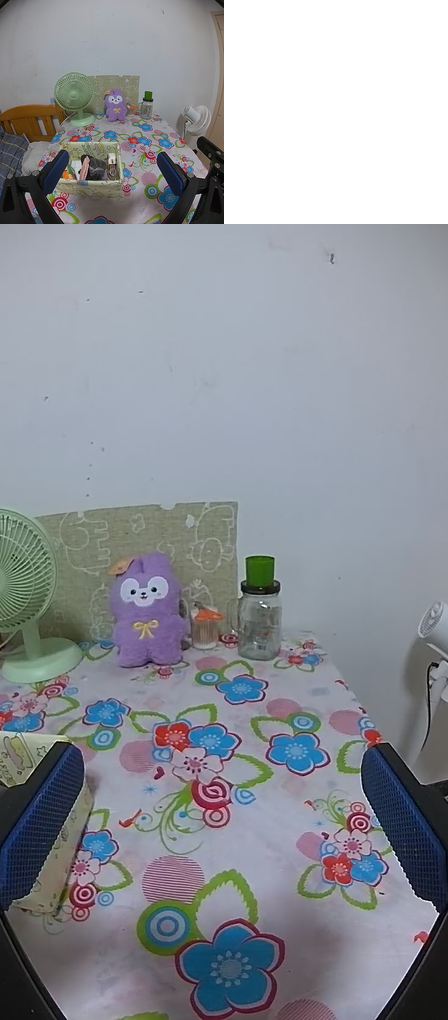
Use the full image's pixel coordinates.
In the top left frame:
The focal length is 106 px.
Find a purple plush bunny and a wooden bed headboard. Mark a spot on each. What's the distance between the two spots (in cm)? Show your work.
Purple plush bunny: pixel (115, 107), depth: about 67.6 cm
Wooden bed headboard: pixel (28, 119), depth: about 73.1 cm
Difference in the image plane: about 77.4 cm
Depth difference = 73.1 - 67.6 = 5.5 cm
Distance = sqrt(difference in the image plane^2 + depth difference^2) = sqrt(77.4^2 + 5.5^2) = 77.6 cm
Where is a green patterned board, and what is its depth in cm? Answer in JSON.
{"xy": [119, 86], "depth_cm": 73.9}
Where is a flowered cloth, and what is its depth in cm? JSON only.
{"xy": [145, 137], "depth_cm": 52.4}
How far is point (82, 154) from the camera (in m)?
0.359
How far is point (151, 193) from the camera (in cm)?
25.8
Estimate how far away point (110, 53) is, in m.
0.626
